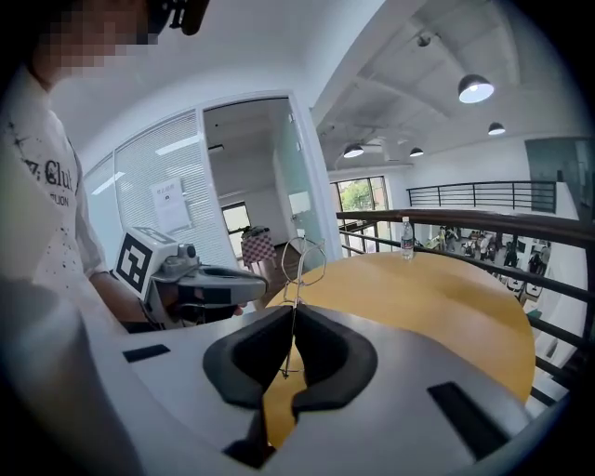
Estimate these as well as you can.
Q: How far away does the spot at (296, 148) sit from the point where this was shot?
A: 1.40 meters
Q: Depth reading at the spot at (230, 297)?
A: 0.15 meters
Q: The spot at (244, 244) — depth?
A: 2.81 meters
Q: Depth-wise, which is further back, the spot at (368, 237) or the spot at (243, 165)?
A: the spot at (243, 165)
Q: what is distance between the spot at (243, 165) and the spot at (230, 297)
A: 4.34 meters
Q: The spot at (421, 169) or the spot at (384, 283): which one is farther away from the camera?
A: the spot at (421, 169)
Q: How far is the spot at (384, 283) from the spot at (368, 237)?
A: 0.72 meters
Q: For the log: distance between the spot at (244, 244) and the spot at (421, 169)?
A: 7.37 meters
